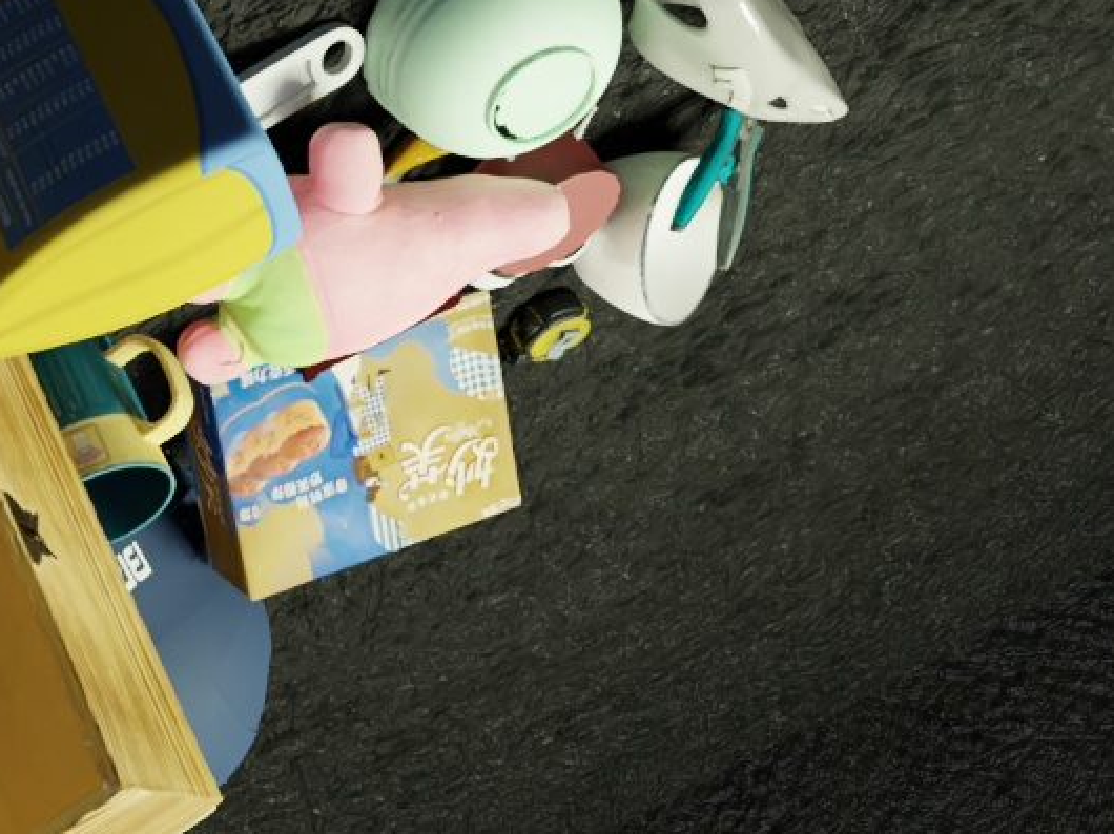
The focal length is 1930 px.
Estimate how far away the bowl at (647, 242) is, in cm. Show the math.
Edge pixels: (690, 155), (628, 315)
Actual span ≈ 11.3 cm
Apparent span = √((690 − 628)² + (315 − 155)²) = 172 px
Distance from the camera = focal length × actual span / apparent span = 1930 × 11.3 / 172 = 126.8 cm
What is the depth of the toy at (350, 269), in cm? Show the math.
Edge pixels: (190, 377), (564, 188)
Actual span ≈ 23.4 cm
Apparent span = √((564 − 190)² + (377 − 188)²) = 419 px
Distance from the camera = focal length × actual span / apparent span = 1930 × 23.4 / 419 = 107.8 cm
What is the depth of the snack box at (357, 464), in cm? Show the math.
Edge pixels: (200, 507), (507, 398)
Actual span ≈ 21.3 cm
Apparent span = √((507 − 200)² + (507 − 398)²) = 326 px
Distance from the camera = focal length × actual span / apparent span = 1930 × 21.3 / 326 = 126.1 cm
